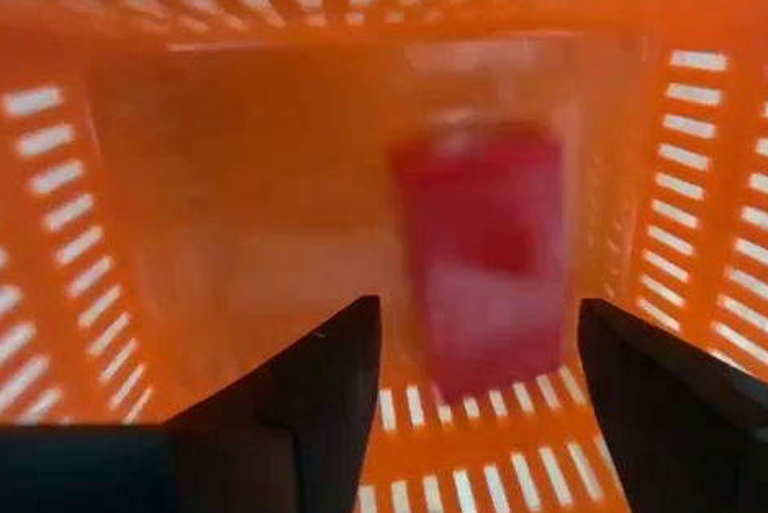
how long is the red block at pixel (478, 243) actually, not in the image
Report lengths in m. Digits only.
0.066
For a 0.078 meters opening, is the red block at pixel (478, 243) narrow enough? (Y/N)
Y
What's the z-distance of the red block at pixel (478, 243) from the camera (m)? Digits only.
0.122
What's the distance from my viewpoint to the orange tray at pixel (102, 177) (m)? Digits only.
0.111
